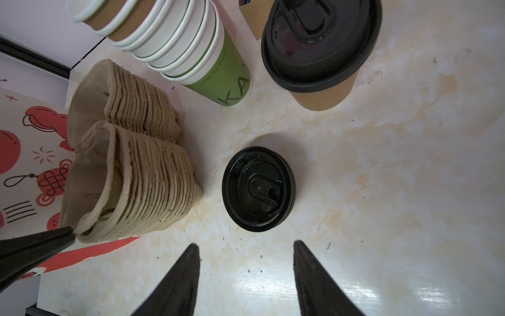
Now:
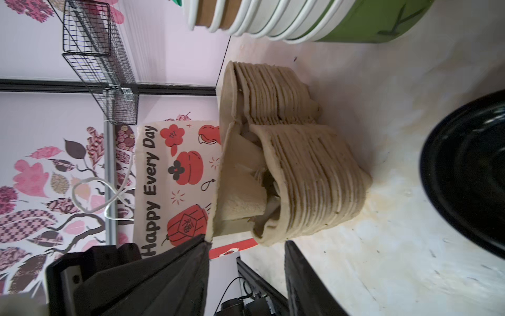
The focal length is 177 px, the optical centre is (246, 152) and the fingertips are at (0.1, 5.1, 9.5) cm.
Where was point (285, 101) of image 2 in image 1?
[153, 117]
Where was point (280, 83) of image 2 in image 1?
[153, 101]
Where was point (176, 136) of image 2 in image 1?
out of view
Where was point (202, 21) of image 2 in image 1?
[91, 22]
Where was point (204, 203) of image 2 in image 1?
[4, 203]
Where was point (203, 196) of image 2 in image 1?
[6, 193]
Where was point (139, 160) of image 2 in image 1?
out of view
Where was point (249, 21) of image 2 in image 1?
[136, 46]
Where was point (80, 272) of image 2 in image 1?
out of view
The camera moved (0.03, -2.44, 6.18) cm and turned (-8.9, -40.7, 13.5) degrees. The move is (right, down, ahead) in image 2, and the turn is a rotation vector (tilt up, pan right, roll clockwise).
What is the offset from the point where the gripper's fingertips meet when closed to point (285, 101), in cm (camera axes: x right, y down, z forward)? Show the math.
Same point in image 1: (153, 117)
Lens distortion: small, but non-square pixels can throw off triangulation
Depth by eye ≈ 21.6 cm
Right of the camera ≈ 4.8 cm
Down from the camera ≈ -5.7 cm
Offset = (right, down, depth) - fingertips = (4.8, -5.7, 21.6) - (0.1, 5.1, 9.5) = (4.7, -10.8, 12.1) cm
Would closing now pinch that exact spot? no
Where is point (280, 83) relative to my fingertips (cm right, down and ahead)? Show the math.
Same point in image 1: (153, 101)
Lens distortion: small
Corrected for the turn = (153, 101) rotated by (8.9, 40.7, -13.5) degrees = (273, 84)
Parallax in x = 273 - 280 = -7 px, too small to triangulate
Depth by eye ≈ 22.1 cm
Right of the camera ≈ 4.3 cm
Down from the camera ≈ -8.0 cm
Offset = (right, down, depth) - fingertips = (4.3, -8.0, 22.1) - (0.1, 5.1, 9.5) = (4.2, -13.1, 12.6) cm
Would closing now pinch that exact spot? no
